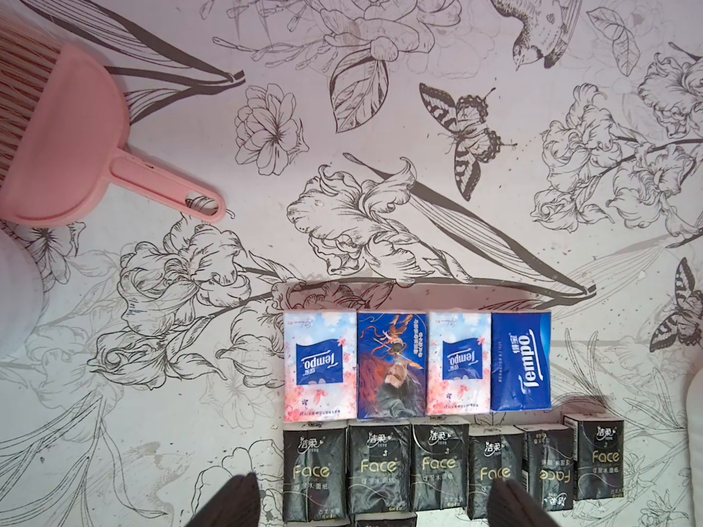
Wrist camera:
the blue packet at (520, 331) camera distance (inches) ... 10.6
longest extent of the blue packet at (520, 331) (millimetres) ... 71
